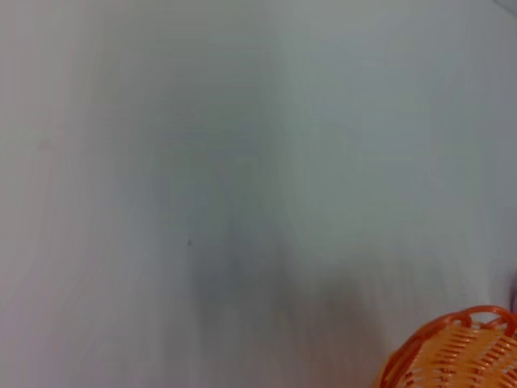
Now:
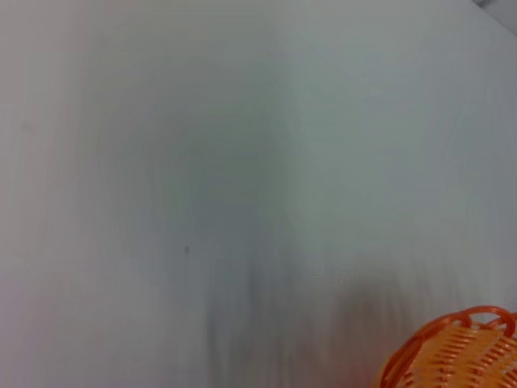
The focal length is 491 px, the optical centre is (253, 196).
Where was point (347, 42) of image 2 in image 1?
[332, 37]
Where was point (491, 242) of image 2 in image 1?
[473, 218]
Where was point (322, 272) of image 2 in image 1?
[310, 255]
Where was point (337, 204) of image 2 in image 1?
[323, 192]
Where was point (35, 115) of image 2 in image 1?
[49, 132]
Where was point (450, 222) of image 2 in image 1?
[432, 202]
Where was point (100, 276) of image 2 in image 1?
[113, 268]
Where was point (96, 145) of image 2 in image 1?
[103, 153]
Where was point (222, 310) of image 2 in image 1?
[220, 293]
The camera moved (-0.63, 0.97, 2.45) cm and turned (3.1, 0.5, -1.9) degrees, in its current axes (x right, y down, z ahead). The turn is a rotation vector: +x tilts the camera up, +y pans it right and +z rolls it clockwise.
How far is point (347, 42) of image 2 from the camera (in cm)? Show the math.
In image 1: (332, 37)
Lens distortion: small
Without the rotation = (332, 37) rotated by (-3.1, -0.5, 1.9) degrees = (331, 69)
Shift in y = 69 - 42 = 27 px
Pixels from centre = 69 - 196 = -127 px
Depth = (focal length · move down - pixels from centre · move ahead) / shift = (491 · 0.97 - (-127) · 2.45) / 27 = (476.27 - (-311.15)) / 27 = 787.42 / 27 = 29.2 cm
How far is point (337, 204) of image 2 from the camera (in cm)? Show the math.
In image 1: (323, 192)
Lens distortion: small
Without the rotation = (323, 192) rotated by (-3.1, -0.5, 1.9) degrees = (318, 221)
Shift in x = 318 - 337 = -19 px
Pixels from centre = 318 - 253 = 65 px
Depth = (focal length · move right - pixels from centre · move ahead) / shift = (491 · (-0.63) - 65 · 2.45) / (-19) = (-309.33 - 159.25) / (-19) = -468.58 / (-19) = 24.7 cm
